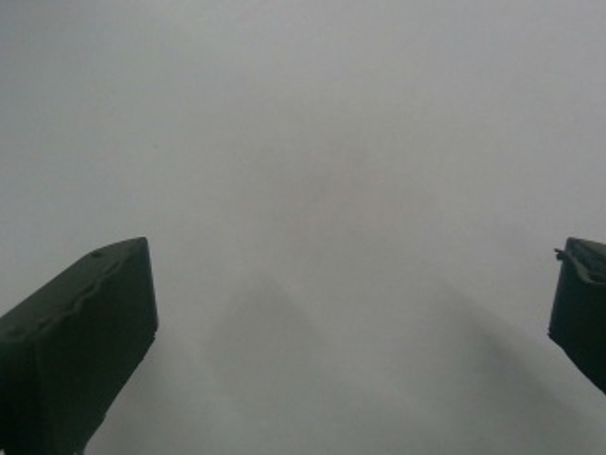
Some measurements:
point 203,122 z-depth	5.9 inches.
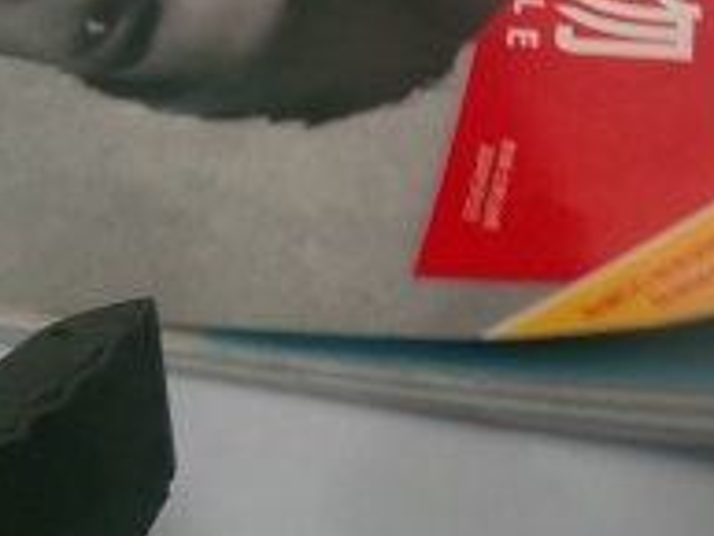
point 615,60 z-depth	6.0 inches.
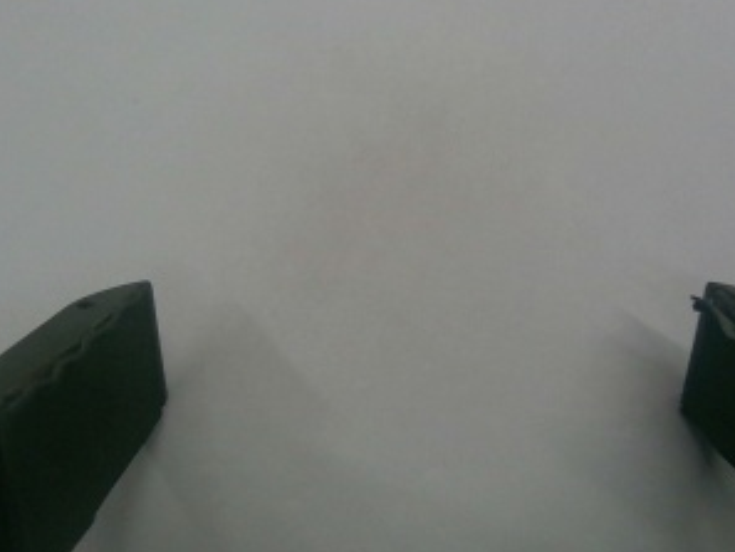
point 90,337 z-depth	2.7 inches.
